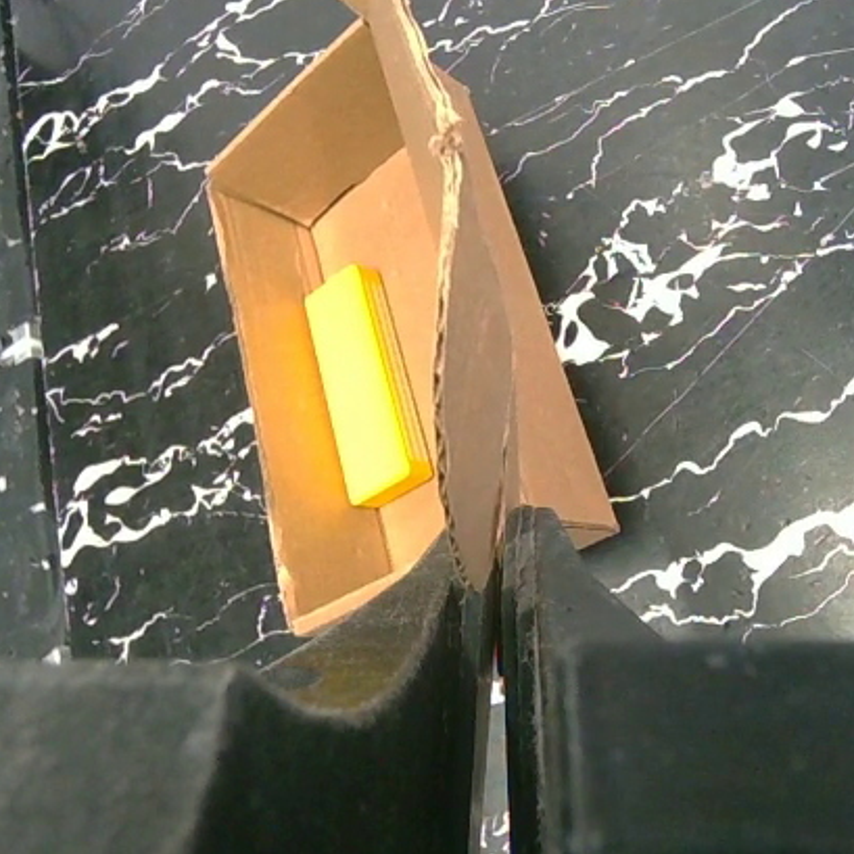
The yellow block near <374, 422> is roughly thirty-one millimetres across.
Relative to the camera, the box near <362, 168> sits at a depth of three hundred twenty-six millimetres.
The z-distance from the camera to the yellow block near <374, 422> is two hundred ninety-one millimetres.
